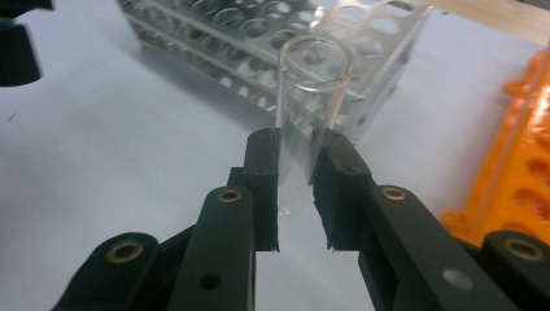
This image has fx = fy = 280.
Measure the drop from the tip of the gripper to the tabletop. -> The tips are 9.1cm up.
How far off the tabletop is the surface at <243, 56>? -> Its height is 4.6cm.
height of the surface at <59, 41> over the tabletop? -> It's 0.0cm up.
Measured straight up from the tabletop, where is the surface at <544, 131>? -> It's 4.9cm up.
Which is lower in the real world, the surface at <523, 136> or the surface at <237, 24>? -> The surface at <523, 136> is lower.
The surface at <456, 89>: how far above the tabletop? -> Its height is 0.0cm.
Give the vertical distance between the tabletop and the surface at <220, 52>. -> Its height is 4.3cm.
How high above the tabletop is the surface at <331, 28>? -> Its height is 7.5cm.
